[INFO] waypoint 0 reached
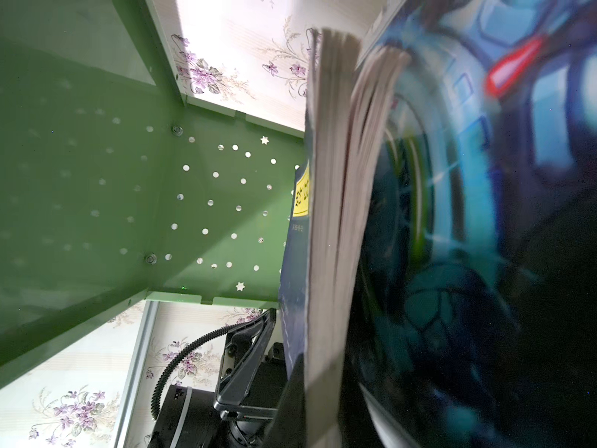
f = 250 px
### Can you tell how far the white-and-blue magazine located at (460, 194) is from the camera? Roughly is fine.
6 centimeters.

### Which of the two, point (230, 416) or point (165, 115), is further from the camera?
Point (165, 115).

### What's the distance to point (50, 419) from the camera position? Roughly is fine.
65 centimeters.

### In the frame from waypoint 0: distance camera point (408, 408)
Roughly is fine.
8 centimeters.

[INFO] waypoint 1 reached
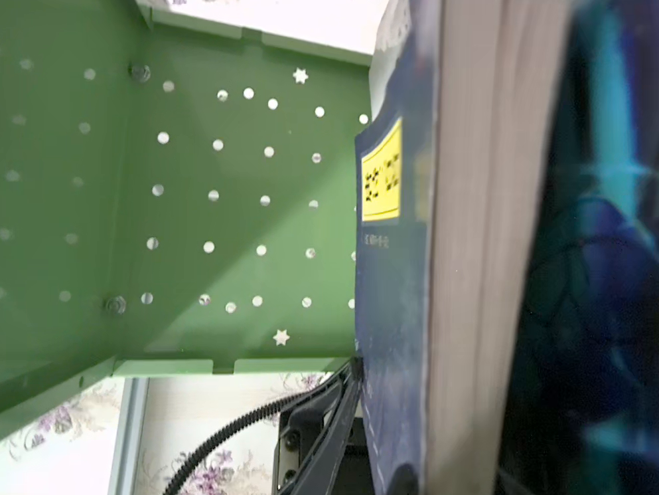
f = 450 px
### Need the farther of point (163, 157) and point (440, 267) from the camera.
Point (163, 157).

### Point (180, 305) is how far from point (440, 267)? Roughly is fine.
26 centimeters.

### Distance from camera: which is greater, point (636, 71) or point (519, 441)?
Point (519, 441).

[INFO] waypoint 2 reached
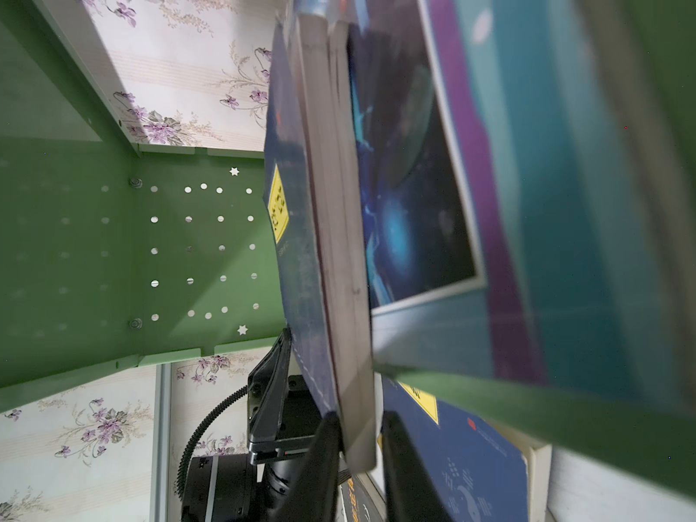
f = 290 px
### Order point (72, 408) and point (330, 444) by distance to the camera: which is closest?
Point (330, 444).

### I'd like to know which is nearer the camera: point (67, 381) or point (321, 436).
Point (321, 436).

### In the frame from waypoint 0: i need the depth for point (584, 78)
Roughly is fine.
4 centimeters.

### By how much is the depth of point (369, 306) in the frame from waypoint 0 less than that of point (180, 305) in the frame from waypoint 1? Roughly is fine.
19 centimeters.

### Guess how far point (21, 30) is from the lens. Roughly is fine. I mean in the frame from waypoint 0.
10 centimeters.

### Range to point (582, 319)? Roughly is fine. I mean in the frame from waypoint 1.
7 centimeters.

